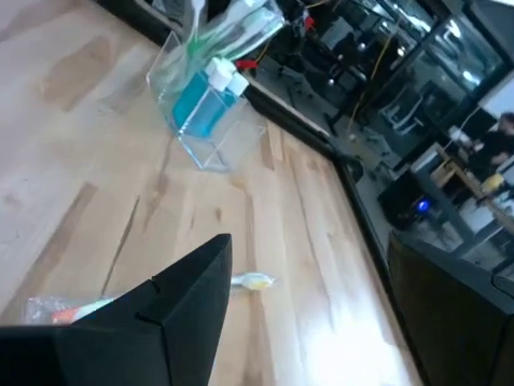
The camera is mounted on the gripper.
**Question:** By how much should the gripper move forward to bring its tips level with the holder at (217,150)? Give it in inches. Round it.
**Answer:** 15 in.

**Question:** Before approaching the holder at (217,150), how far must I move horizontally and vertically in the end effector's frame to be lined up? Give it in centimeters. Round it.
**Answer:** It's 10 cm left and 6 cm down.

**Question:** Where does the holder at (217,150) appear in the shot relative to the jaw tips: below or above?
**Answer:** The holder at (217,150) appears above the jaw tips in the shot.

